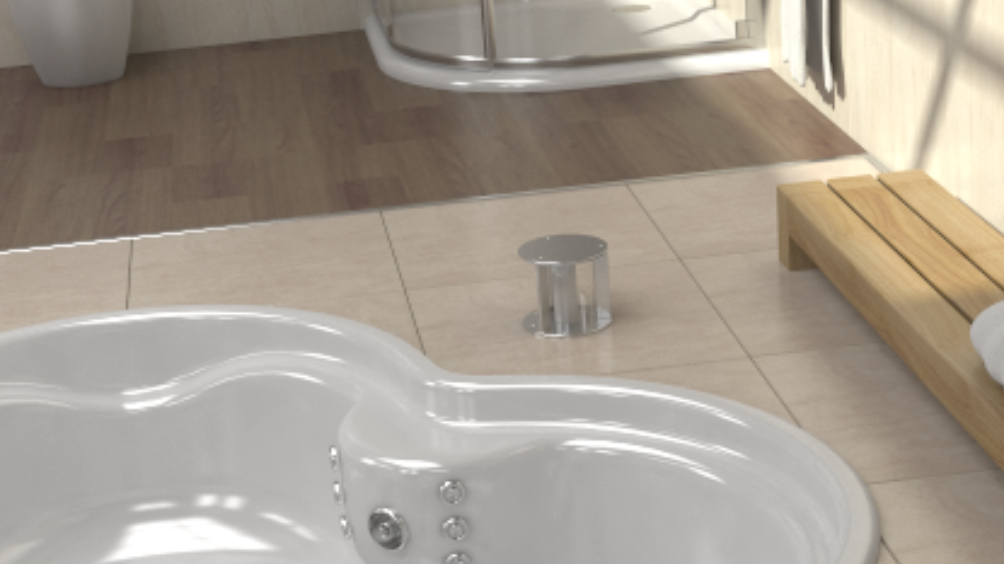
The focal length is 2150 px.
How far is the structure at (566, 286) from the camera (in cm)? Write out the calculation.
Edges: (564, 234), (564, 336)
True span: about 17.2 cm
Span in the image = 336 - 234 = 102 px
Depth = focal length * true span / span in the image = 2150 * 17.2 / 102 = 362.5 cm
